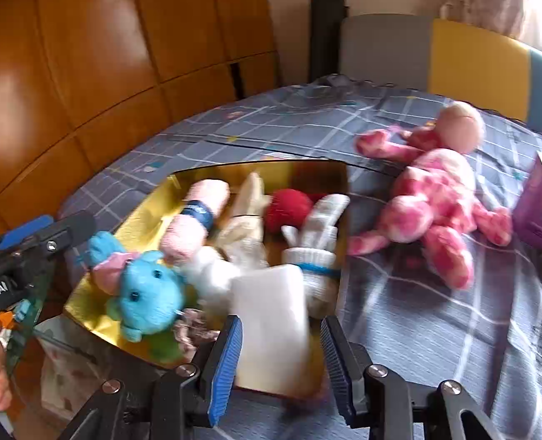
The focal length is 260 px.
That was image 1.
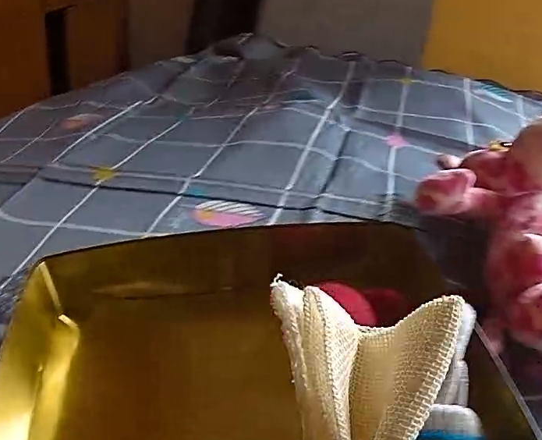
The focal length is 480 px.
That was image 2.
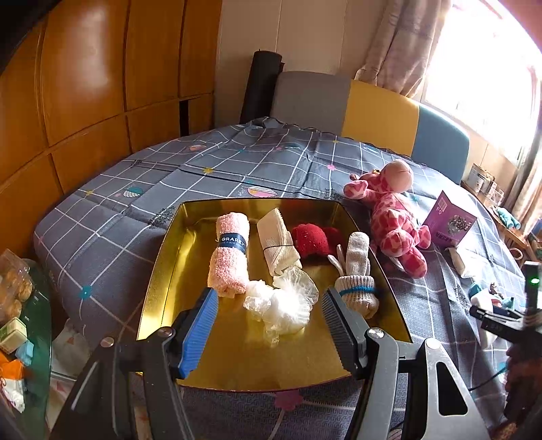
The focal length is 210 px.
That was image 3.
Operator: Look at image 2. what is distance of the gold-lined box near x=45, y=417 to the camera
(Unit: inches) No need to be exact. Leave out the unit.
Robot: 10
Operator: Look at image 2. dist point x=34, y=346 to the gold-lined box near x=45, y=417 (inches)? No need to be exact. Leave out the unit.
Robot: 2
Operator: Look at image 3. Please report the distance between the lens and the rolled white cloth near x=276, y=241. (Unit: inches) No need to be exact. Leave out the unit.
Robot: 12
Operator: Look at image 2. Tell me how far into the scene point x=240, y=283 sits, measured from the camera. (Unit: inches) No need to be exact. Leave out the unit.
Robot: 14
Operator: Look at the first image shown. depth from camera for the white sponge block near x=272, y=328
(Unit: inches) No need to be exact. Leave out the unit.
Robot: 7
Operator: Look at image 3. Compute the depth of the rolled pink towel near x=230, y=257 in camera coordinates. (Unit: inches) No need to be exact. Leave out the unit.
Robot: 10
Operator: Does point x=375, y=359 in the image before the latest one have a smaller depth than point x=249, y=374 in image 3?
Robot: Yes
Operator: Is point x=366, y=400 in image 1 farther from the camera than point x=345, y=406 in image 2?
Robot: No
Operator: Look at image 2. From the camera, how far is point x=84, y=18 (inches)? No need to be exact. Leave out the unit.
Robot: 45
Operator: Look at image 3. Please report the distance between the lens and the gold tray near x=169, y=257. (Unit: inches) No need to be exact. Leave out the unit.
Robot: 11
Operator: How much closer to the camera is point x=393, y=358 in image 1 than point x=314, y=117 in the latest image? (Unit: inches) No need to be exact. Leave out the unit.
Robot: 29
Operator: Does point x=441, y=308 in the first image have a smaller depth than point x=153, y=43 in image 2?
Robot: Yes
